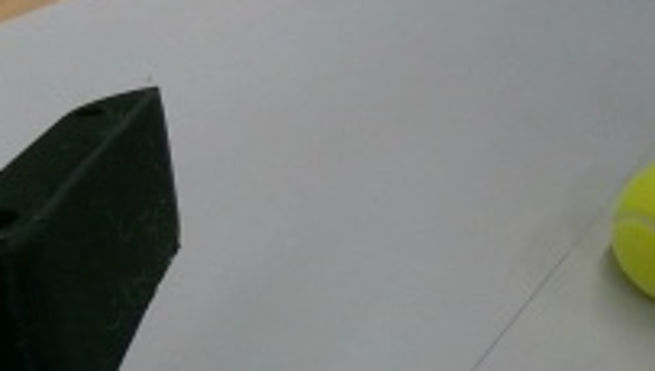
Prompt: What's the camera depth reading for point column 195, row 56? Use a full sentence.
Response: Point column 195, row 56 is at a depth of 384 millimetres.

Prompt: How far is point column 575, row 320 from where the picture was taken? Use a full sentence.
Response: In camera coordinates, point column 575, row 320 has a depth of 293 millimetres.

Prompt: depth from camera for point column 343, row 24
Use a full sentence.
Response: Seen from the camera, point column 343, row 24 lies at a depth of 421 millimetres.

Prompt: Less than 530 millimetres between the lens and point column 321, row 108? Reply YES or NO.
Response: YES

Prompt: Which of these two is further from the camera: point column 395, row 130, point column 446, row 14? Use a full sentence.
Response: Of point column 395, row 130 and point column 446, row 14, the more remote from the camera is point column 446, row 14.

Prompt: From the camera, how far is point column 266, row 1? Use a full sentence.
Response: From the lens, point column 266, row 1 is about 429 millimetres away.

Prompt: If I drew a straight line from point column 395, row 130 to point column 446, row 14, how long would it be? Use a full sentence.
Response: The direct distance between point column 395, row 130 and point column 446, row 14 works out to 123 millimetres.

